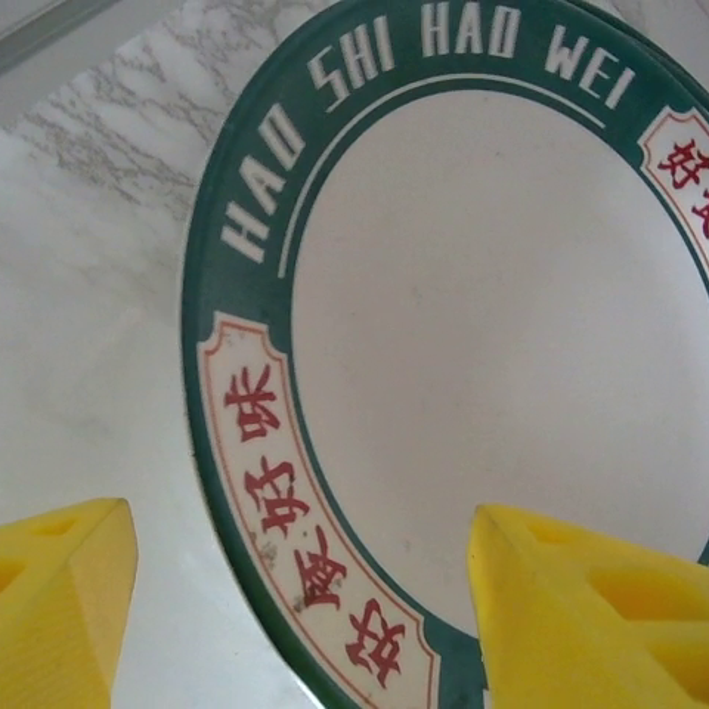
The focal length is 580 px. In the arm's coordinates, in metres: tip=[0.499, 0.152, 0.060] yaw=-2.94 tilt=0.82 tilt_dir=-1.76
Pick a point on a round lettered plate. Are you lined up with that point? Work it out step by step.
Round lettered plate: pixel (412, 170)
Going straight down, the gripper lands at: (299, 531)
Gap right in the picture ≈ 0.033 m
Gap up in the picture ≈ 0.081 m
Picture right, in the arm's axes = (cos(yaw), sin(yaw)) = (cos(-2.94), sin(-2.94)) = (-0.980, -0.200)
Picture up, in the arm's axes = (-sin(yaw), cos(yaw)) = (0.200, -0.980)
Move = gap right × picture right + gap up × picture up = 0.033 × (-0.980, -0.200) + 0.081 × (0.200, -0.980) = (-0.016, -0.086) m
Goal = tip + move = (0.499, 0.152) + (-0.016, -0.086) = (0.483, 0.066) m
Distance to move = √((-0.016)² + (-0.086)²) = 0.087 m
Lined up (within 0.02 m)? 0.087 ≥ 0.02, so no
